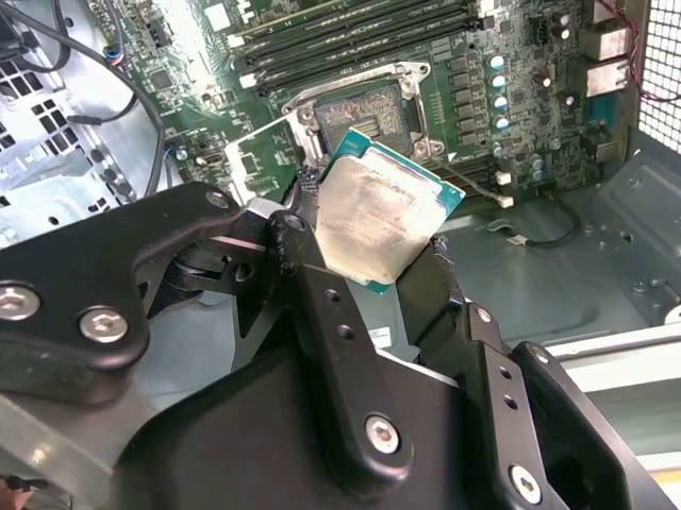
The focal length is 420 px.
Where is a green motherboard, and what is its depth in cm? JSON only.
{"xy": [452, 82], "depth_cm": 27.6}
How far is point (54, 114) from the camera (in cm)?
29.3
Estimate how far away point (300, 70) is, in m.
0.27
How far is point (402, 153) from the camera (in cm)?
30.4
